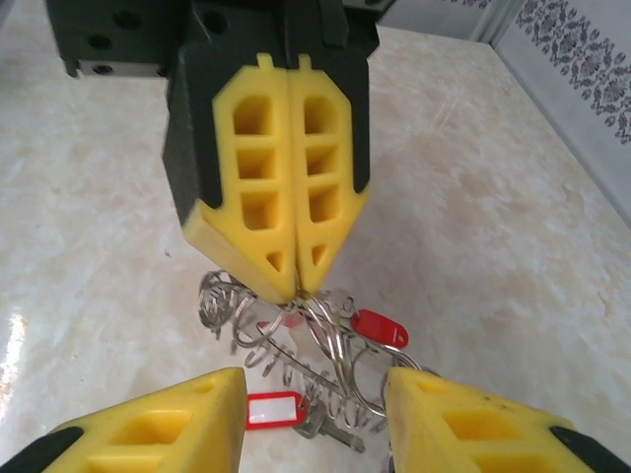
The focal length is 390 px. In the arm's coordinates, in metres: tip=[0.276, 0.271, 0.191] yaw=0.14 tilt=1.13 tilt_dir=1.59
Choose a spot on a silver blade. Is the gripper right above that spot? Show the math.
Silver blade: at (340, 434)
Going straight down, the gripper lands: below the picture
Gap right in the picture ≈ 0.061 m
Gap up in the picture ≈ 0.027 m
Picture right, in the arm's axes = (cos(yaw), sin(yaw)) = (cos(0.14), sin(0.14)) = (0.990, 0.140)
Picture up, in the arm's axes = (-sin(yaw), cos(yaw)) = (-0.140, 0.990)
Move = gap right · picture right + gap up · picture up = 0.061 · (0.990, 0.140) + 0.027 · (-0.140, 0.990) = (0.057, 0.035) m
Goal = tip + move = (0.276, 0.271) + (0.057, 0.035) = (0.333, 0.306) m
Length of the move = √(0.057² + 0.035²) = 0.067 m
Lined up (within 0.02 m)? 0.067 ≥ 0.02, so no
